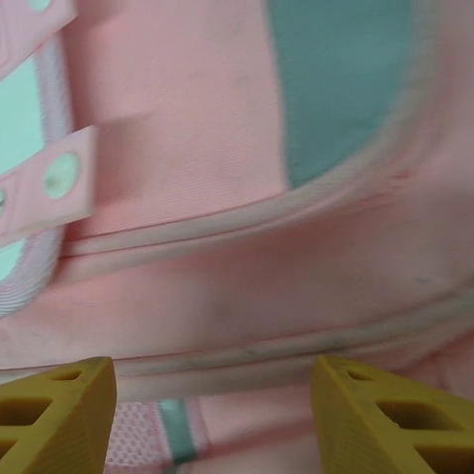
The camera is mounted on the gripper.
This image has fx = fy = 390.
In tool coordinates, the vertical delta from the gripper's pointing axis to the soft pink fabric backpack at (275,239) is 0.9in up.
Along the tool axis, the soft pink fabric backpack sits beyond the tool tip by 1.1in.
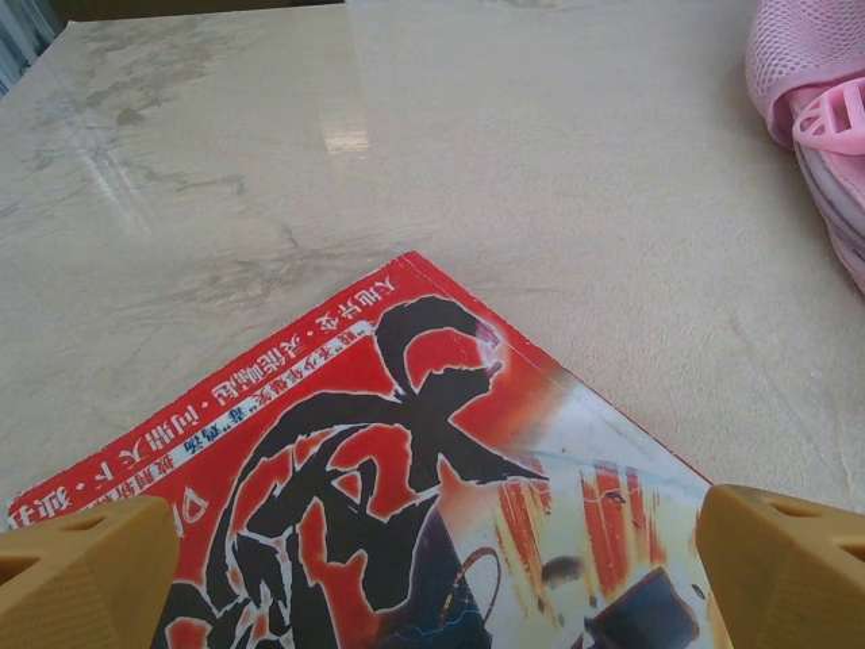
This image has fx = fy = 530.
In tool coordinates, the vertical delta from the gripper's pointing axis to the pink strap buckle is 2.0in up.
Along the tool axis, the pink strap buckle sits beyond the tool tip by 5.7in.
